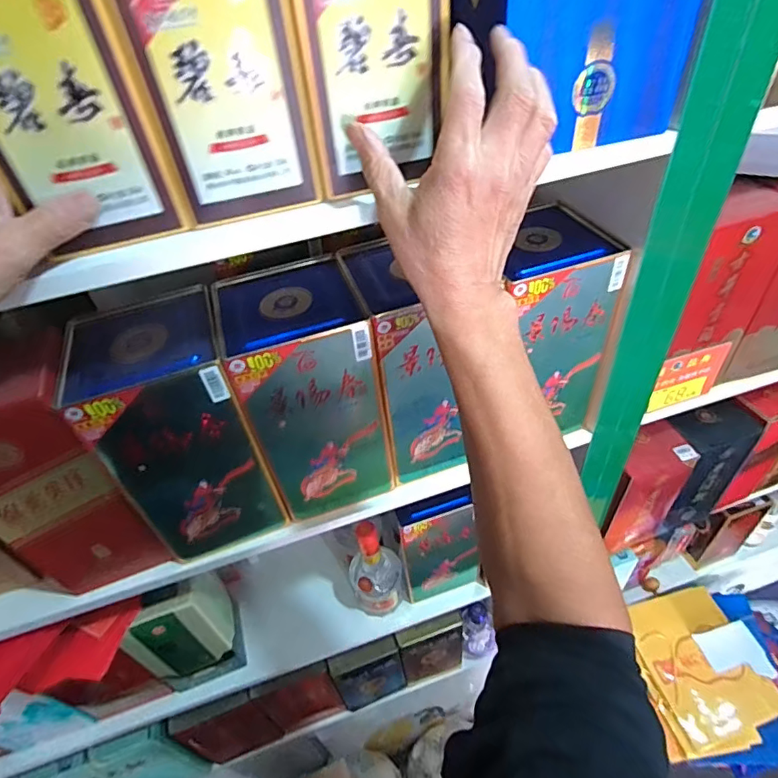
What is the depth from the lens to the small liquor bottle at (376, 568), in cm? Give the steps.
Edge pixels: (370, 520), (370, 614)
Physical size parallel to the image plane ≈ 16.4 cm
Size in pixels = 614 - 520 = 94 px
Focal length ≈ 500 px
Depth = focal length × physical size / size in pixels = 500 × 16.4 / 94 = 87.2 cm
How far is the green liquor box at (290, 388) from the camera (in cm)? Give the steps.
Edge pixels: (276, 268), (336, 510)
Physical size parallel to the image plane ≈ 29.5 cm
Size in pixels = √((336 - 276)² + (510 - 268)²) = 249 px
Depth = focal length × physical size / size in pixels = 500 × 29.5 / 249 = 59.2 cm
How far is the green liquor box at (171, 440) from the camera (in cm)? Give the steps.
Edge pixels: (117, 310), (204, 555)
Physical size parallel to the image plane ≈ 29.4 cm
Size in pixels = √((204 - 117)² + (555 - 310)²) = 260 px
Depth = focal length × physical size / size in pixels = 500 × 29.4 / 260 = 56.5 cm
